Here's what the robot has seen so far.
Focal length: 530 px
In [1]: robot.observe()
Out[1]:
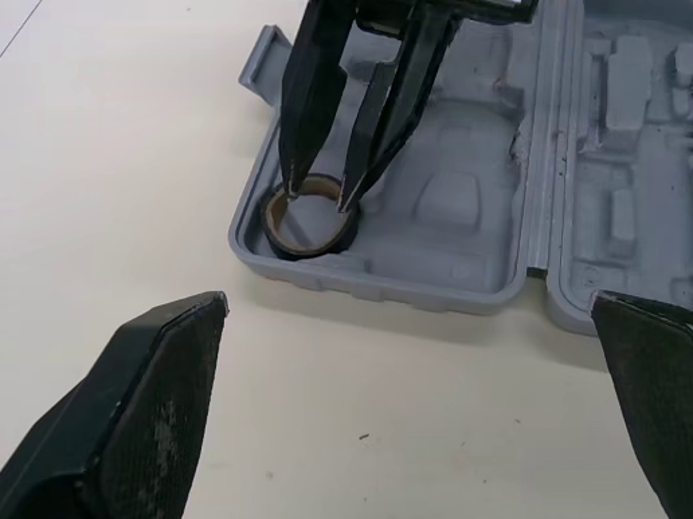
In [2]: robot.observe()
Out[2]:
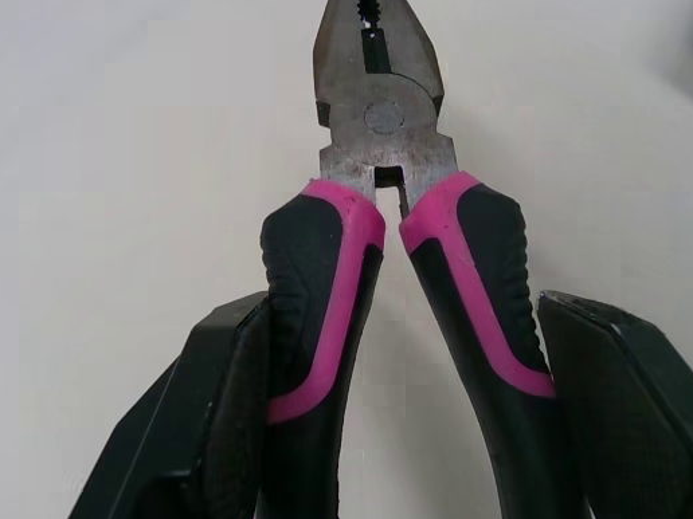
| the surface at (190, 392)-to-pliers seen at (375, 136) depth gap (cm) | 4.0 |
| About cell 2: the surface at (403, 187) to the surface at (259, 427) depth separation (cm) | 2.5 |
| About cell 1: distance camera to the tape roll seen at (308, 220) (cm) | 22.9 |
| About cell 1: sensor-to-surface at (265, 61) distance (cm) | 25.1 |
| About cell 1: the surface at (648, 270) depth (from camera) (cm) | 20.5 |
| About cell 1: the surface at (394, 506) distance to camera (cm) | 18.5 |
